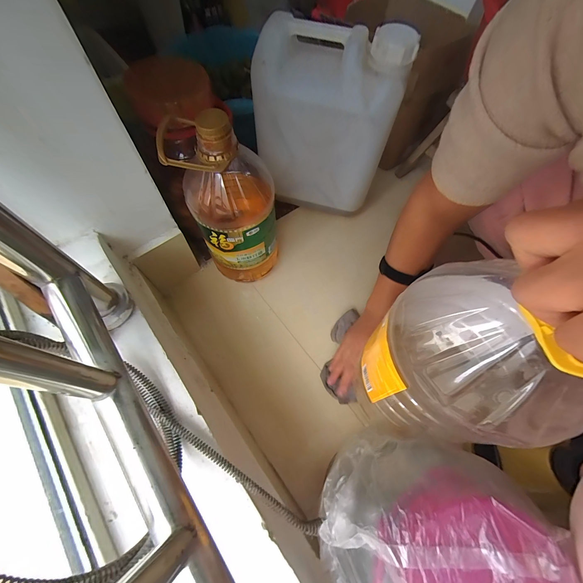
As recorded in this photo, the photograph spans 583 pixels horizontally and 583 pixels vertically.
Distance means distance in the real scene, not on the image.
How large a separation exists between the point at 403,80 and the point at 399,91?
0.57 inches

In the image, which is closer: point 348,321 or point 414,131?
point 348,321

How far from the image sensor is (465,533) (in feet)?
0.662

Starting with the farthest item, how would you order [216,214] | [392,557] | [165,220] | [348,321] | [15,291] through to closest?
[348,321] → [165,220] → [216,214] → [15,291] → [392,557]

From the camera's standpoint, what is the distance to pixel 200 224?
438mm

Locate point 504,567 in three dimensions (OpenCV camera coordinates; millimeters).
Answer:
(146, 189, 187)

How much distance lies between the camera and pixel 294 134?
0.499 m

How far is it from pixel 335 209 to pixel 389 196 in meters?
0.207

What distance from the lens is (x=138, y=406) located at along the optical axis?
22.2 cm

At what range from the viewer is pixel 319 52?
455 millimetres

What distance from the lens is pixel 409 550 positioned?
0.201m

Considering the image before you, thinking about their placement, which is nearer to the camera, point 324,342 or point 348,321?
point 348,321

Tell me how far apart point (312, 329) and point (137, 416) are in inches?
17.05

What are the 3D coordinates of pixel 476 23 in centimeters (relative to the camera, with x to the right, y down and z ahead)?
(39.3, -57.0, 57.9)

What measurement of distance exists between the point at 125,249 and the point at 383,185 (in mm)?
646

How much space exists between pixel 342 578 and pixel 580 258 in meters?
0.330

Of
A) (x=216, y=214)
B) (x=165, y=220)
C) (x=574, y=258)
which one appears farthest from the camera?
(x=165, y=220)

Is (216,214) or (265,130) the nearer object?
(216,214)

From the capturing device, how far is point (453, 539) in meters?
0.201

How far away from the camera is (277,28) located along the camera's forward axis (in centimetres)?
42.7

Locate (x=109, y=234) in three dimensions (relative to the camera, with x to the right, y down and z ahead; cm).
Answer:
(-29.0, -9.2, 43.5)

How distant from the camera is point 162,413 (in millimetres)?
297

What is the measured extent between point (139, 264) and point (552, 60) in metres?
0.553
